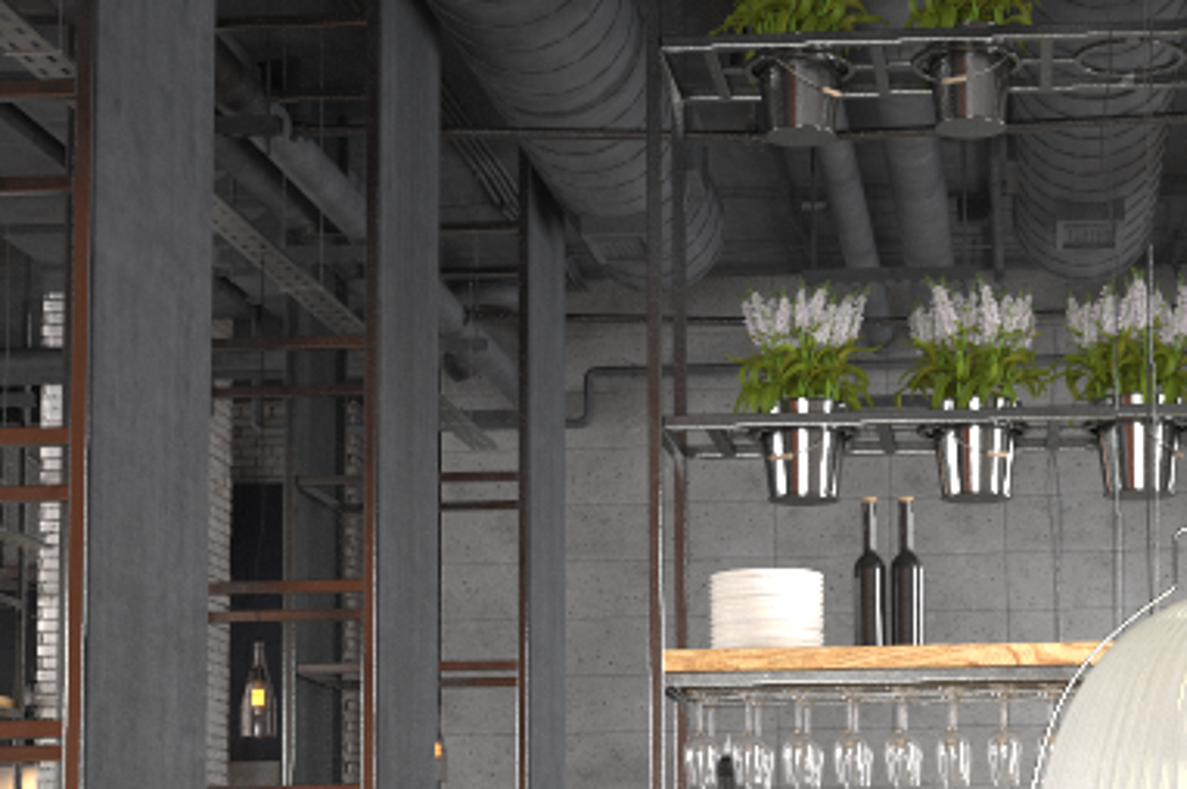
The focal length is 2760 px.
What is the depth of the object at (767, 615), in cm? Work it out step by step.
Endpoints: (710, 616), (824, 616)
Real span ≈ 33.5 cm
Span in the image = 824 - 710 = 114 px
Distance = focal length · real span / span in the image = 2760 · 33.5 / 114 = 811.1 cm
